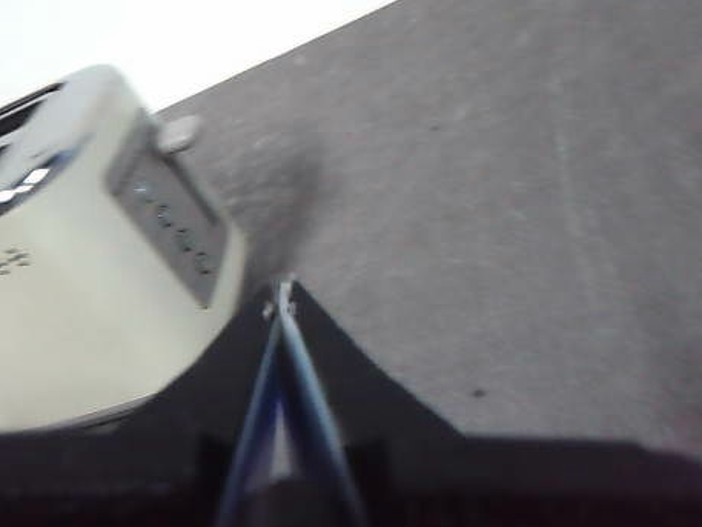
end effector lateral offset to the toaster: Left 12.9 centimetres
axial distance tip to the toaster: 22.0 centimetres
